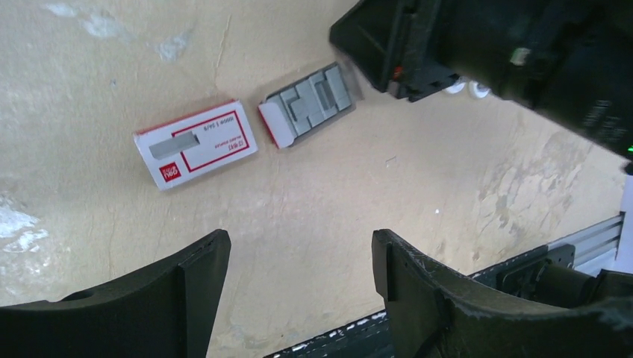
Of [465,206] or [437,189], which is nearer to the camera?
[437,189]

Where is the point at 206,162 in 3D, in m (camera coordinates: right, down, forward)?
(-0.074, -0.013, 0.207)

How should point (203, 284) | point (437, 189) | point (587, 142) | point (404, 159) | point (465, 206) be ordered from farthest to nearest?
point (587, 142) → point (465, 206) → point (437, 189) → point (404, 159) → point (203, 284)

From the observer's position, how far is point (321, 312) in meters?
0.30

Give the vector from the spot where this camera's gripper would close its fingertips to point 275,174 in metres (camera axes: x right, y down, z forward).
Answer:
(-0.028, -0.031, 0.102)

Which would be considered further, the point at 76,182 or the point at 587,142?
the point at 587,142

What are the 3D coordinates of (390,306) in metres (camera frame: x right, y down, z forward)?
(0.026, 0.047, 0.121)

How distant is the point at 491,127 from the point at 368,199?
19.1 centimetres

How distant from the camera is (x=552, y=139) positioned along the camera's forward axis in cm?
44.9

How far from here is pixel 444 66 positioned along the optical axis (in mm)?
176

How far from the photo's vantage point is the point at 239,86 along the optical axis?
8.86 inches

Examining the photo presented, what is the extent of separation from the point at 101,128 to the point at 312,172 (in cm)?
14.8

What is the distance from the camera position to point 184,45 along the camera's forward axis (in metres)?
0.20

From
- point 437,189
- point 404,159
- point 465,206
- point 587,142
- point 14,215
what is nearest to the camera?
point 14,215

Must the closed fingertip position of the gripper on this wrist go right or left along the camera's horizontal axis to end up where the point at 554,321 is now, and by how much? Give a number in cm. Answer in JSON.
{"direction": "right", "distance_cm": 3.9}

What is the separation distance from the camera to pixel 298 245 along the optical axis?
0.896ft

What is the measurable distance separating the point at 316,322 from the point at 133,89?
0.24m

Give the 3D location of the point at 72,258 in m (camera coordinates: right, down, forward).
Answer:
(-0.152, 0.047, 0.193)

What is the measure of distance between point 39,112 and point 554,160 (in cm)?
57.4

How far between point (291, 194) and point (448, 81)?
0.462ft

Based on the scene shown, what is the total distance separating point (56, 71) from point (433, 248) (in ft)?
1.18

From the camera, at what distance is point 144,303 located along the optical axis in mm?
74

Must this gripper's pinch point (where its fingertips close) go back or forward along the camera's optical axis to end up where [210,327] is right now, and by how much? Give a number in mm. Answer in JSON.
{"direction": "back", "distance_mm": 28}

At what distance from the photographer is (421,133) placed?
0.32 m

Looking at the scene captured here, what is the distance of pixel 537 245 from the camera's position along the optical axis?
0.49m

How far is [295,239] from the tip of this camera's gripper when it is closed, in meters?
0.13

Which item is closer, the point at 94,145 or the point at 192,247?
the point at 192,247
